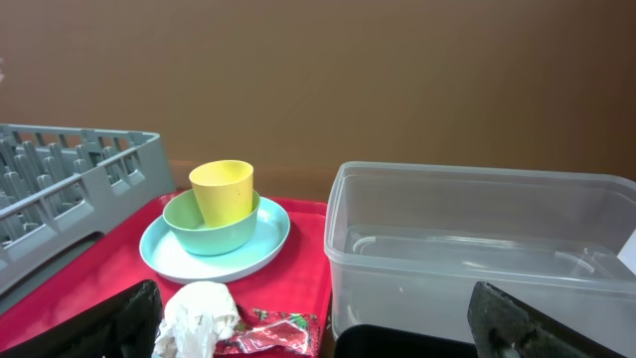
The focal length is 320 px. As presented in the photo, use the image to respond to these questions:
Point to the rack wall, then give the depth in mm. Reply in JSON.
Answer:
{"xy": [70, 180], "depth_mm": 364}

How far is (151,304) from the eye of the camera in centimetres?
9.0

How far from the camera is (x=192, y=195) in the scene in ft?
1.394

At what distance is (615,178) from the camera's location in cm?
34.1

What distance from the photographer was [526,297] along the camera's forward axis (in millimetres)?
225

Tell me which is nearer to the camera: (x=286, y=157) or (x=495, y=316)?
(x=495, y=316)

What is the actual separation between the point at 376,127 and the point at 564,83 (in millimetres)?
298

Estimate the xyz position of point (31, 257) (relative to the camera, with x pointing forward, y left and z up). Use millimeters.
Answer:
(326, 290, -81)

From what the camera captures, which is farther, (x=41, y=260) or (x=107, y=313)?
(x=41, y=260)

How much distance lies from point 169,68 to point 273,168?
274 mm

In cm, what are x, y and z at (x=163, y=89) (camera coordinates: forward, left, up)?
(63.1, 29.8, 17.5)

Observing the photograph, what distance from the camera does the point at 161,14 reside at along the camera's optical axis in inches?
22.33

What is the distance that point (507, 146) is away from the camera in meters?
0.556

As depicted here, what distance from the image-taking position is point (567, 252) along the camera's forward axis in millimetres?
382

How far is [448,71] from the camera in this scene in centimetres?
52.3

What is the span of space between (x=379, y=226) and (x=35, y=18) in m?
0.748

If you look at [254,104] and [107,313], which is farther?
[254,104]

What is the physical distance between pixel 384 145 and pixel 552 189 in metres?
0.288
